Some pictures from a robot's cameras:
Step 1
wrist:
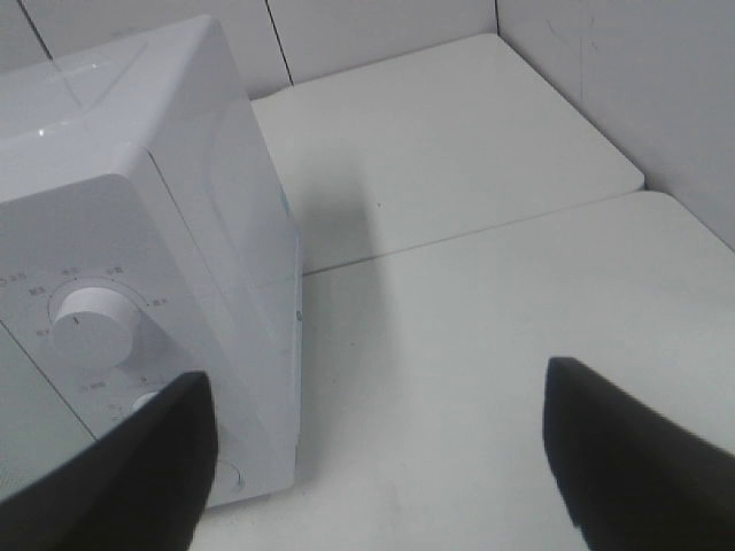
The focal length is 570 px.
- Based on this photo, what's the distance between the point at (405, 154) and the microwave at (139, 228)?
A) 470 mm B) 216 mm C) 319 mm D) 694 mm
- A
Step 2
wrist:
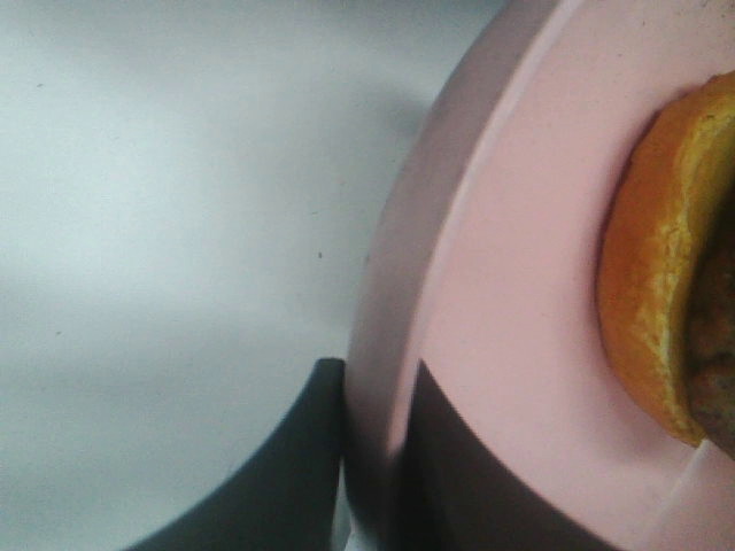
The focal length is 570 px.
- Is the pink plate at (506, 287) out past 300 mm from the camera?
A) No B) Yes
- A
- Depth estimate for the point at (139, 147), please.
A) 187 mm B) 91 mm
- A
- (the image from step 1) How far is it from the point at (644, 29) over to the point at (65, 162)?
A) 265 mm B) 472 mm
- B
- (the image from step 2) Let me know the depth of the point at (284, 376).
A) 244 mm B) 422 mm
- A
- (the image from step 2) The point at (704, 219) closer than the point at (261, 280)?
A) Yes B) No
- A
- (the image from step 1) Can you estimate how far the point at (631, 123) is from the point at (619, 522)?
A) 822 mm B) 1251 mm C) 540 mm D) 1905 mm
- C
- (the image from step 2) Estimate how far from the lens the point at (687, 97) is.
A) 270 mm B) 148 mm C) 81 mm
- B
